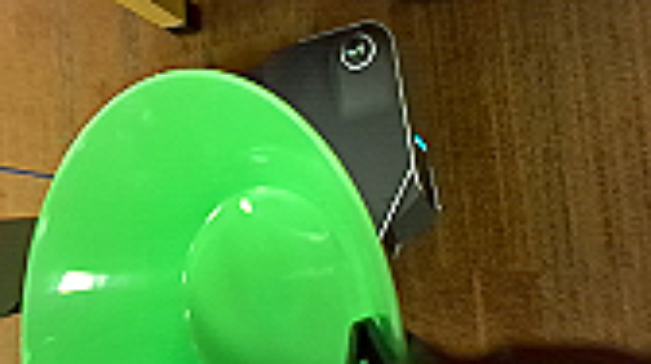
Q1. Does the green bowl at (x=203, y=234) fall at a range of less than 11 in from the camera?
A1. yes

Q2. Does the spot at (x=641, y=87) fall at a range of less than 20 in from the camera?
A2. no

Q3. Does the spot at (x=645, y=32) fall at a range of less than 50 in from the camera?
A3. yes

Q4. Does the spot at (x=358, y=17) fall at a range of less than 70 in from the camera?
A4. yes

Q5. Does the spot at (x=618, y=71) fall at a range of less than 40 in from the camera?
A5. yes

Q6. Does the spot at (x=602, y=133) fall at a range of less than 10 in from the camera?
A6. no

